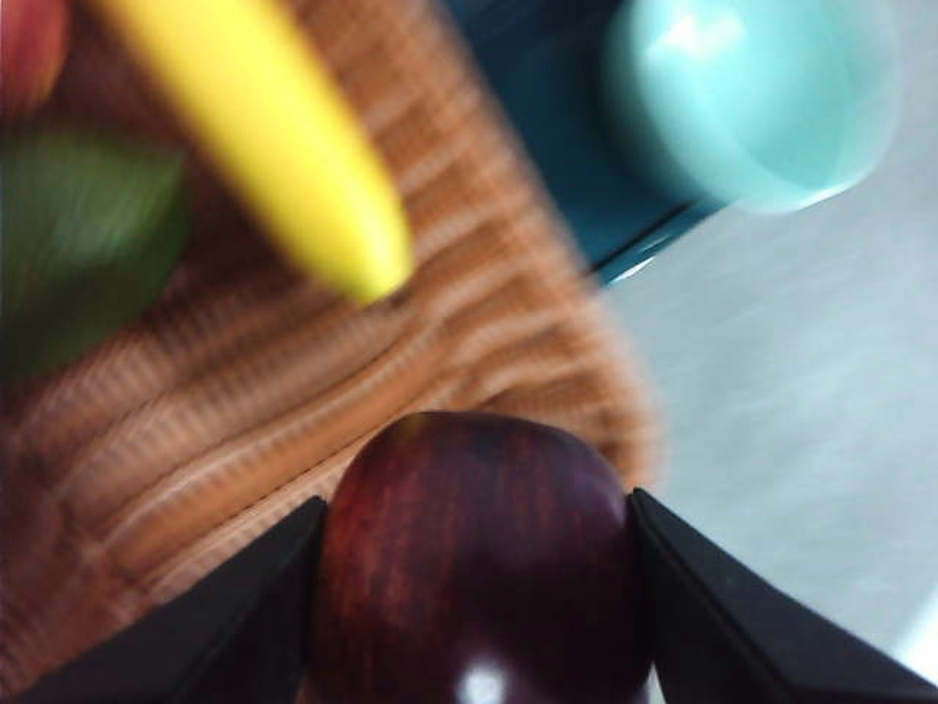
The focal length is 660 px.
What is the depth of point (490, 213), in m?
0.208
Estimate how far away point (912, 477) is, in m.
0.374
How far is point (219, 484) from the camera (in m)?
0.219
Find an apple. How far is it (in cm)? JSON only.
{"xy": [479, 583], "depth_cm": 8.8}
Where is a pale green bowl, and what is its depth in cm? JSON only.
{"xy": [754, 103], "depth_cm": 31.9}
